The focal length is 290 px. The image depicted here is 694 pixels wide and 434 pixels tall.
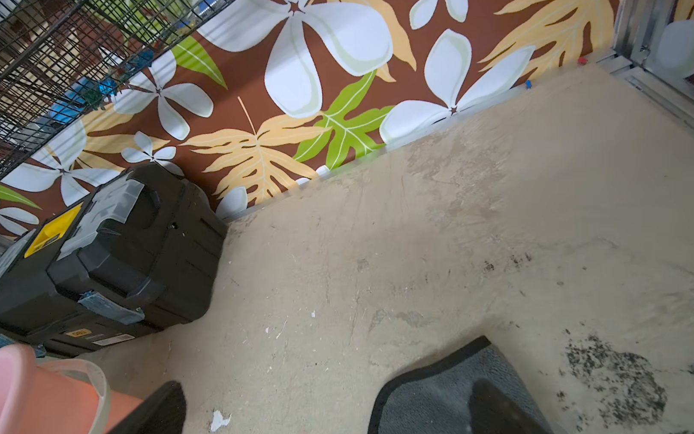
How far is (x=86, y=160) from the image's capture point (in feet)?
1.594

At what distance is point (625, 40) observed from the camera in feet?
1.373

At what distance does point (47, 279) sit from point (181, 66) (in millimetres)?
321

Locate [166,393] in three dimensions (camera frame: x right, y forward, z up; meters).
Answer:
(-0.052, 0.076, -0.047)

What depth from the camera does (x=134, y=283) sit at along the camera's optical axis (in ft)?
1.138

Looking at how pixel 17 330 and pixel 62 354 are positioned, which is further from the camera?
pixel 62 354

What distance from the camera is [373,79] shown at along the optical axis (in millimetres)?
439

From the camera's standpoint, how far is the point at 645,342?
0.754 feet

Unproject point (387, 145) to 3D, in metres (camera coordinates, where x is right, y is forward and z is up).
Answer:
(0.068, 0.514, 0.114)

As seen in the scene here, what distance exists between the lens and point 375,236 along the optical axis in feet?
1.282

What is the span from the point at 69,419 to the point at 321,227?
0.343 meters

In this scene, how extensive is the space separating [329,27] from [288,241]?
283mm

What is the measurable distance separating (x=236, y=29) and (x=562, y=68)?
45.4 cm

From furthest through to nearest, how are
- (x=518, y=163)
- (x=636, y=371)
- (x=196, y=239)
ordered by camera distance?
1. (x=196, y=239)
2. (x=518, y=163)
3. (x=636, y=371)

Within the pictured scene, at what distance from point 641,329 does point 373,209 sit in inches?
10.91

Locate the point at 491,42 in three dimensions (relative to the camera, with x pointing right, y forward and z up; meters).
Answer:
(0.193, 0.420, 0.219)

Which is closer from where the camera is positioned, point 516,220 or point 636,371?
point 636,371

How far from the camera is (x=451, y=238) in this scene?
344mm

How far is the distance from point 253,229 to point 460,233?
0.346 m

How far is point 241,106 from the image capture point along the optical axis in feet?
1.463

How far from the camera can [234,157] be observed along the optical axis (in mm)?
510

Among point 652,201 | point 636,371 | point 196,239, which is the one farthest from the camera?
point 196,239

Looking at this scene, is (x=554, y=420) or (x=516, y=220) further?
(x=516, y=220)
